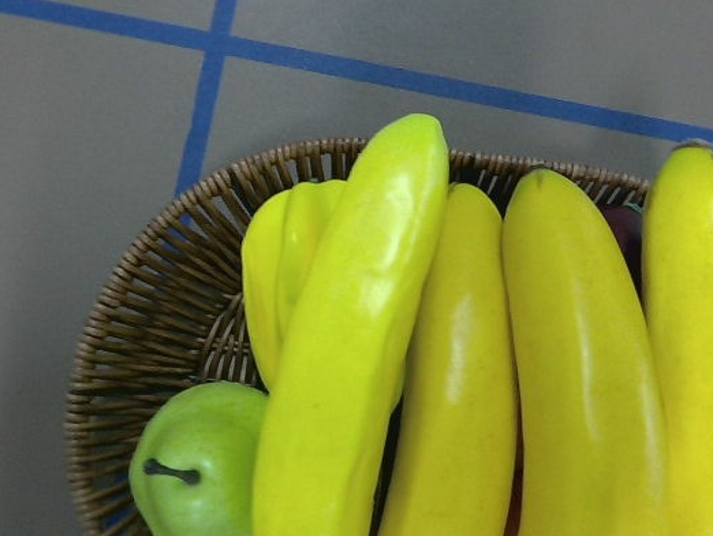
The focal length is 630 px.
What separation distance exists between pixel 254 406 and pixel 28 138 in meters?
0.18

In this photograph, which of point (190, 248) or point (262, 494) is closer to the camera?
point (262, 494)

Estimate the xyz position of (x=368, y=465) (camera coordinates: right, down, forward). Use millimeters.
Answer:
(4, 62, 199)

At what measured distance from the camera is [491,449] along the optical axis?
0.20 m

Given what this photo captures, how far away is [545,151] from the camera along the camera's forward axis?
31.6cm

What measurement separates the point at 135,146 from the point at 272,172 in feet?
0.27

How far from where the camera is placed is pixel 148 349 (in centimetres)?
27.5

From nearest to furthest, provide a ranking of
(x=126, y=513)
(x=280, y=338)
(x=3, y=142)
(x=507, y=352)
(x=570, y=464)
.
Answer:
(x=570, y=464) < (x=507, y=352) < (x=280, y=338) < (x=126, y=513) < (x=3, y=142)

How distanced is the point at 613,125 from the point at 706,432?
18.8 cm

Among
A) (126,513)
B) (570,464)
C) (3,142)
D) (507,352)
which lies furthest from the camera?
(3,142)

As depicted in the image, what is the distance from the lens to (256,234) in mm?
237

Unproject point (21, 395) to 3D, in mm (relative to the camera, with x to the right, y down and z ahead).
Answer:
(-155, 59, 294)

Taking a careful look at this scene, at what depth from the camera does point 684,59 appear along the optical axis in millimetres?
323

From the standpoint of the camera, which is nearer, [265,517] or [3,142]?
[265,517]

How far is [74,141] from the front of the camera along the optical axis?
0.30 m

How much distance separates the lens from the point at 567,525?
0.580 ft

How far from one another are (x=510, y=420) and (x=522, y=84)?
0.19 metres

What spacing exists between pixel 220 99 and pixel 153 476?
181 mm

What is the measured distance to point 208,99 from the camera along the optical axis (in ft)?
1.01

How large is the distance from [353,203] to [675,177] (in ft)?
0.35

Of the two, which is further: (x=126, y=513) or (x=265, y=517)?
(x=126, y=513)

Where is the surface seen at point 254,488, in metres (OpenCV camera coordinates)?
(-0.033, 0.071, 0.204)

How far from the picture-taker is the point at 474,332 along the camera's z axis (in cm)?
20.5
